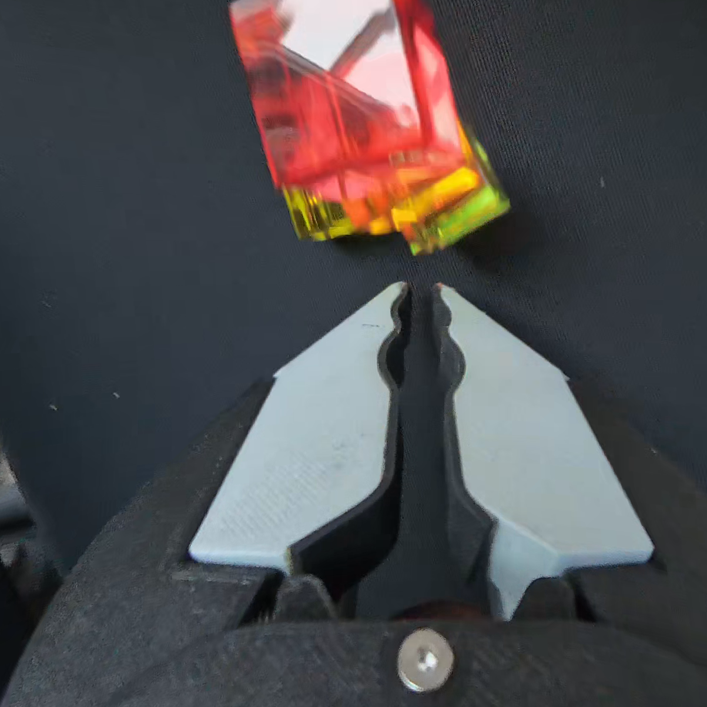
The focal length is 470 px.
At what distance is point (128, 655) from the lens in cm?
5.9

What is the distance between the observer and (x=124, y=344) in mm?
220

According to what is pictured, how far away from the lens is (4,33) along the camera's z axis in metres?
0.194

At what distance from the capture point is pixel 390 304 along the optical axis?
4.75 inches

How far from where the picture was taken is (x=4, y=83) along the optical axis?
20.1 centimetres

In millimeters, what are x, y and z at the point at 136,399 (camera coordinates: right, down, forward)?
(-92, 20, 226)

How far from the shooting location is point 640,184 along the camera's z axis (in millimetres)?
131

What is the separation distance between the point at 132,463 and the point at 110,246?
9.8 cm

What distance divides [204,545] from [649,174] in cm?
14.9

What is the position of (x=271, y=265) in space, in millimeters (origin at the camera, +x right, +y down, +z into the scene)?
(-29, -33, 184)

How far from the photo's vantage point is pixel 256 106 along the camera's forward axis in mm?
69

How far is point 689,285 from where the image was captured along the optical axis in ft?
0.434

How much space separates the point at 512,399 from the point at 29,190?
21.8 centimetres

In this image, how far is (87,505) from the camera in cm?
25.6

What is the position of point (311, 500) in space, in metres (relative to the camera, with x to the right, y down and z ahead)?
(-0.005, 0.022, 0.074)
